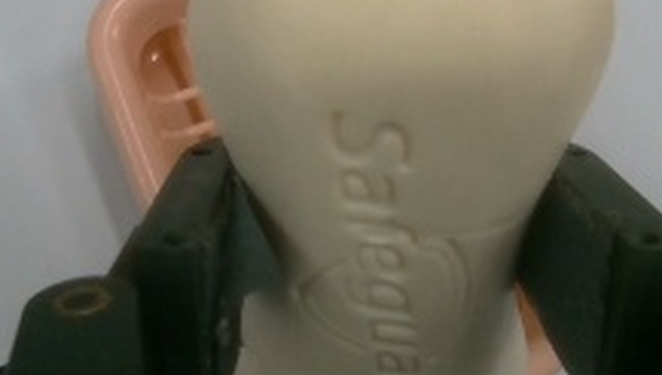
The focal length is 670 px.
<question>For the log: distance between the spot at [352, 269] and the pink slotted soap dish @ [138, 65] (centimeters)?</question>
<answer>9.2</answer>
<question>Looking at this photo, what's the depth of the pink slotted soap dish @ [138, 65] (centimeters)?</question>
<answer>15.4</answer>
<question>Please identify which of the spot at [434, 56] and the spot at [83, 74] is nearest the camera.</question>
<answer>spot at [434, 56]</answer>
<question>the depth at the spot at [343, 263] (centimeters)?</question>
<answer>8.6</answer>
<question>What's the distance to the spot at [544, 269] from the camera position (centimeters)?</question>
<answer>9.0</answer>
